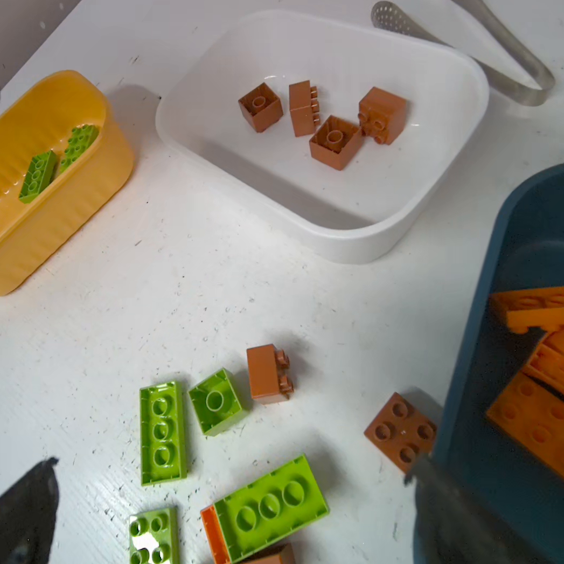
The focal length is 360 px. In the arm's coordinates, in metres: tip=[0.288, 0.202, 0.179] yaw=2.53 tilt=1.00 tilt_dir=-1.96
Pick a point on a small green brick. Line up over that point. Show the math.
Small green brick: pixel (165, 457)
Spot straight below the gripper: (311, 478)
Offset right in the picture ~ -0.106 m
Offset up in the picture ~ 0.014 m
Picture right, in the arm's axes = (cos(yaw), sin(yaw)) = (cos(2.53), sin(2.53)) = (-0.819, 0.574)
Picture up, in the arm's axes = (-sin(yaw), cos(yaw)) = (-0.574, -0.819)
Move = offset right * picture right + offset up * picture up = -0.106 * (-0.819, 0.574) + 0.014 * (-0.574, -0.819) = (0.079, -0.072) m
Goal = tip + move = (0.288, 0.202) + (0.079, -0.072) = (0.367, 0.130) m
Distance to move = sqrt(0.079**2 + (-0.072)**2) = 0.107 m
Lined up before the move (within 0.02 m)? 0.107 >= 0.02, so no
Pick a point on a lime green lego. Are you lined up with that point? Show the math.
Lime green lego: pixel (265, 510)
Spot straight below the gripper: (311, 478)
Offset right in the picture ~ -0.029 m
Offset up in the picture ~ -0.016 m
Picture right, in the arm's axes = (cos(yaw), sin(yaw)) = (cos(2.53), sin(2.53)) = (-0.819, 0.574)
Picture up, in the arm's axes = (-sin(yaw), cos(yaw)) = (-0.574, -0.819)
Move = offset right * picture right + offset up * picture up = -0.029 * (-0.819, 0.574) + (-0.016) * (-0.574, -0.819) = (0.033, -0.004) m
Goal = tip + move = (0.288, 0.202) + (0.033, -0.004) = (0.321, 0.198) m
Distance to move = sqrt(0.033**2 + (-0.004)**2) = 0.033 m
Lined up (within 0.02 m)? 0.033 >= 0.02, so no
